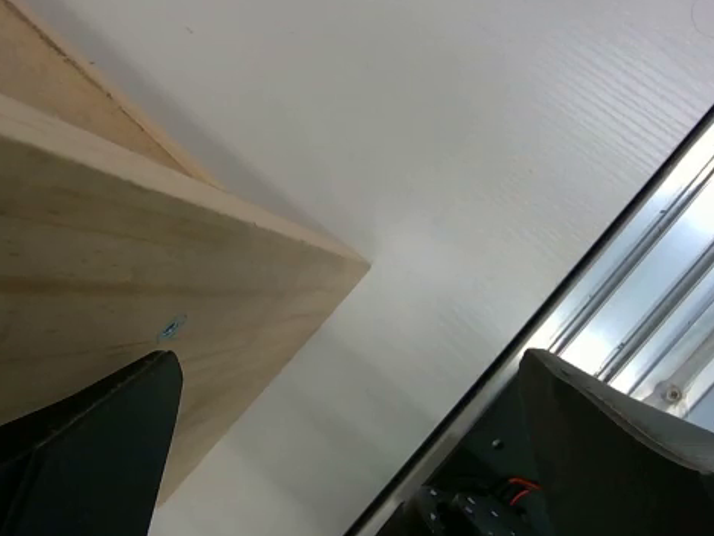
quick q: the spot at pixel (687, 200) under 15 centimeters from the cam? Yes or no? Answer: no
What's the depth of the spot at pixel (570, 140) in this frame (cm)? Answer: 33.6
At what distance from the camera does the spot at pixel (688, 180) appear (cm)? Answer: 32.4
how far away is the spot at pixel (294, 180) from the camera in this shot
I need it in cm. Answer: 35.9
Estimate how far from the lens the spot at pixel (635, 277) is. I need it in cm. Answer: 32.6
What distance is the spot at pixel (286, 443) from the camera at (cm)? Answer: 35.3
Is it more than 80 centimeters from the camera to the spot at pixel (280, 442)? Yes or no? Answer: no
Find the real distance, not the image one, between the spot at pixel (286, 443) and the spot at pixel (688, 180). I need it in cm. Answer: 27.0
